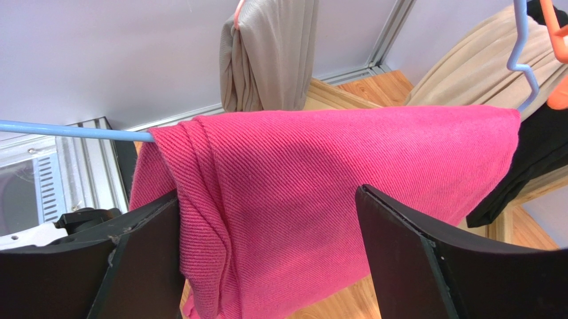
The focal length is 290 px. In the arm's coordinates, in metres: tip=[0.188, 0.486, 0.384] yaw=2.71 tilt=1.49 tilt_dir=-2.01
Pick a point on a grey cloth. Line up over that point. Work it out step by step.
Grey cloth: at (267, 49)
Spot straight below the gripper: (279, 191)
Error right in the image ≈ -0.006 m
Error up in the image ≈ 0.246 m
Image right, in the arm's axes = (cos(yaw), sin(yaw)) = (cos(2.71), sin(2.71)) = (-0.908, 0.418)
Image up, in the arm's axes = (-sin(yaw), cos(yaw)) = (-0.418, -0.908)
Move = error right × image right + error up × image up = -0.006 × (-0.908, 0.418) + 0.246 × (-0.418, -0.908) = (-0.097, -0.226) m
Goal = tip + move = (0.188, 0.486) + (-0.097, -0.226) = (0.091, 0.260) m
Length of the move = √((-0.097)² + (-0.226)²) = 0.246 m
Already lined up (within 0.02 m)? 0.246 ≥ 0.02, so no
